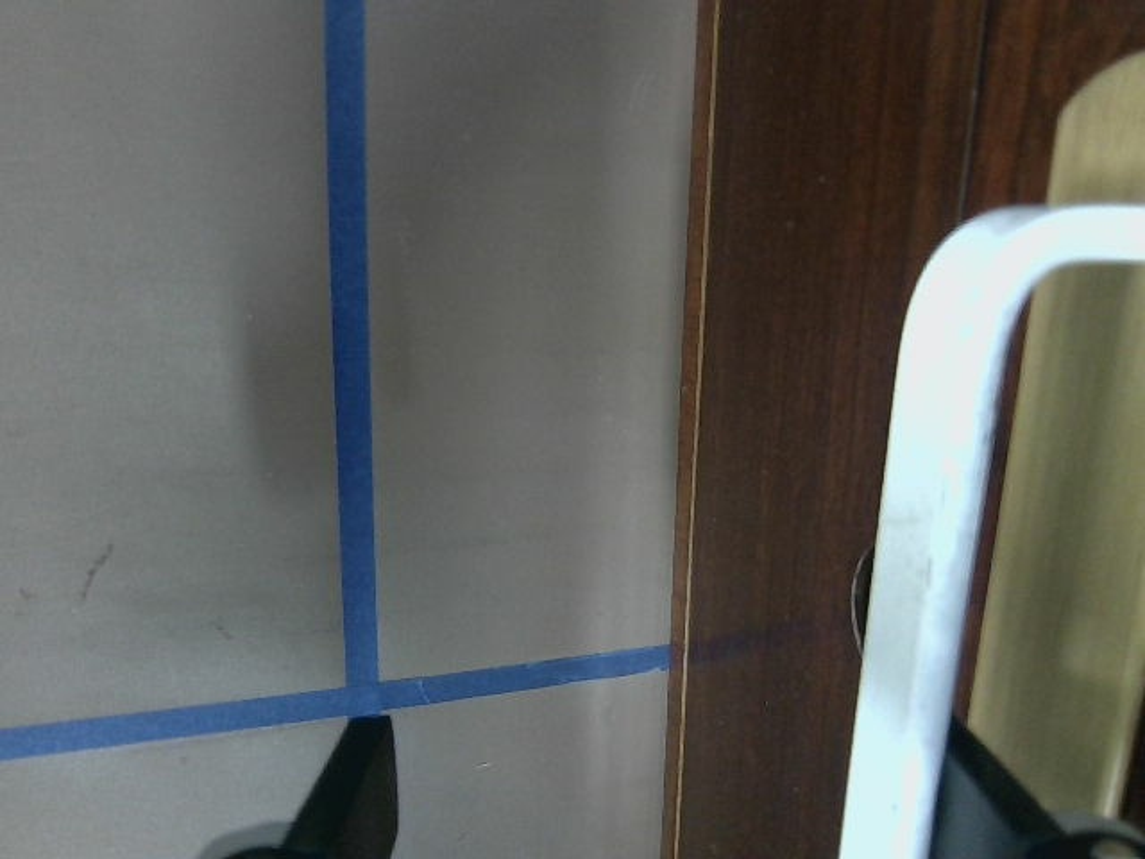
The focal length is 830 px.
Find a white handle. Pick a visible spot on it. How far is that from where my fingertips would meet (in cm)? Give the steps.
Where the fingertips would meet: at (641, 730), depth ≈ 16.0 cm
White handle: at (975, 285), depth ≈ 11.1 cm
Ahead = object depth − fingertip depth = 11.1 − 16.0 = -4.9 cm
Right of the fingertips ≈ 4.1 cm
Down from the fingertips ≈ -7.7 cm
Straight-line distance = √(ahead² + right² + down²) = √((-4.9)² + 4.1² + (-7.7)²) = 10.0 cm
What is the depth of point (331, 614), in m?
0.25
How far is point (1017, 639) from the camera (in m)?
0.14
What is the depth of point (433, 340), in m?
0.24
